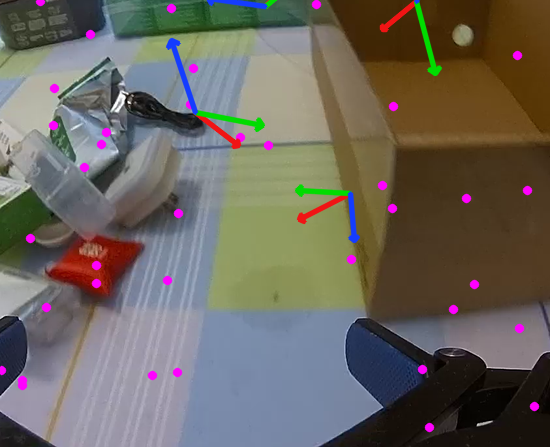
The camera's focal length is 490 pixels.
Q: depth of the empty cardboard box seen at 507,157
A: Roughly 0.202 metres.
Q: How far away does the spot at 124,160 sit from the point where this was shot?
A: Roughly 0.361 metres.
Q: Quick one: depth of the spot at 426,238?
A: Roughly 0.235 metres.
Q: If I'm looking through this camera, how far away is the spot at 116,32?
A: Roughly 0.594 metres.
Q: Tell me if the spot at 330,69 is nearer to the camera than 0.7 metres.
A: Yes.
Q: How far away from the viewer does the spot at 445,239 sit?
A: Roughly 0.236 metres.
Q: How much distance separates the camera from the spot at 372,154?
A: Roughly 0.242 metres.
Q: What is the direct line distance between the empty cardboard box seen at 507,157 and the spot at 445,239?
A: Roughly 0.054 metres.
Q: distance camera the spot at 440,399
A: Roughly 0.077 metres.
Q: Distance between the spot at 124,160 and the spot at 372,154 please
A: Roughly 0.204 metres.
